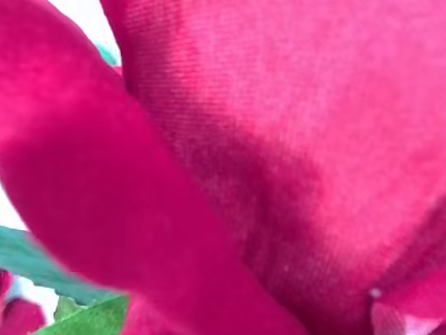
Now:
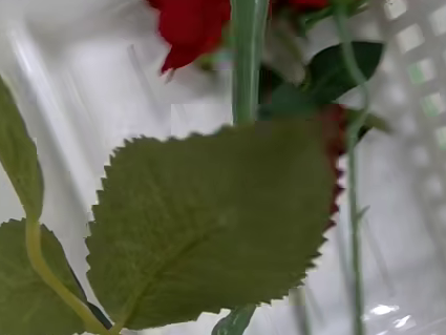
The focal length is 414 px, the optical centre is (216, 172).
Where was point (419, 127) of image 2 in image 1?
out of view
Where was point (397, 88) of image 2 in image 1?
out of view
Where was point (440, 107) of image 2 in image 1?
out of view
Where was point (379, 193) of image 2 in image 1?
out of view
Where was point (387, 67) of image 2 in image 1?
out of view
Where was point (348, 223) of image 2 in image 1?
out of view
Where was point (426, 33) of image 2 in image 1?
out of view
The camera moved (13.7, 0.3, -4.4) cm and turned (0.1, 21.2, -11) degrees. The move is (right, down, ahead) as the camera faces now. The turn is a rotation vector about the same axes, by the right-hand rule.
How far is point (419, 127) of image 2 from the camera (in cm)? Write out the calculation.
Match in image 1: out of view, so can't triangulate
Depth by eye: about 30.8 cm
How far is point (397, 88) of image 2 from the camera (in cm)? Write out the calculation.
Match in image 1: out of view, so can't triangulate
Depth by eye: about 31.0 cm
